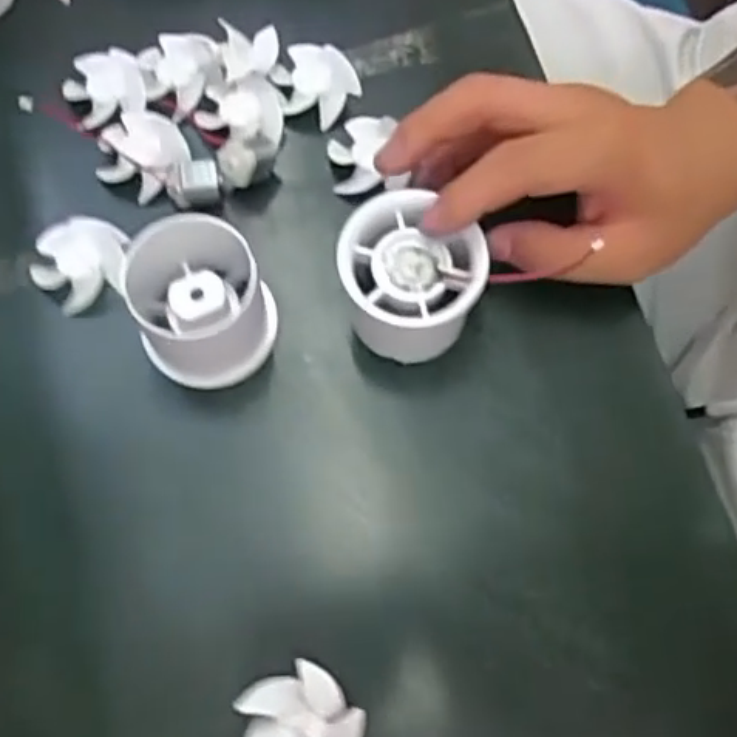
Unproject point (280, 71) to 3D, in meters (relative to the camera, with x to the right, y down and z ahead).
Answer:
(-0.042, -0.142, 0.424)

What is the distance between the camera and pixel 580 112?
1.138 ft

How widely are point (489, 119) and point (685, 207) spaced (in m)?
0.09

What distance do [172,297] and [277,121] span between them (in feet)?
0.35

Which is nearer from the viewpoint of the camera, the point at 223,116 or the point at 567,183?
the point at 567,183

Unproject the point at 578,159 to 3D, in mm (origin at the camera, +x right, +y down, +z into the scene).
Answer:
(80, -79, 338)

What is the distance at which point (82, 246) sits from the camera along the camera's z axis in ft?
1.27

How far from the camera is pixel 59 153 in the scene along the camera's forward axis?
41.5cm

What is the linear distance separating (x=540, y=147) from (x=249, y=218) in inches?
5.57

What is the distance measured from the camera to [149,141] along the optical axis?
1.324 feet

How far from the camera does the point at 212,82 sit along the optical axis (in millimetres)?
419

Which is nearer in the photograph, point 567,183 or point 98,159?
point 567,183

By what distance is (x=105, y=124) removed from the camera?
412 mm

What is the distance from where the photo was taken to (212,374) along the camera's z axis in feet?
1.25

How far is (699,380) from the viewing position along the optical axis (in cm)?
48.9

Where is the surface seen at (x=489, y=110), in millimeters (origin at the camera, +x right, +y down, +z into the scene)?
(46, -99, 342)

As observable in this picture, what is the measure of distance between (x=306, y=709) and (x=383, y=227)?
18.3cm

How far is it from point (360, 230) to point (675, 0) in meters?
1.22

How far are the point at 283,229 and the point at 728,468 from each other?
0.839 ft

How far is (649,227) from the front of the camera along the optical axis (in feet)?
1.18
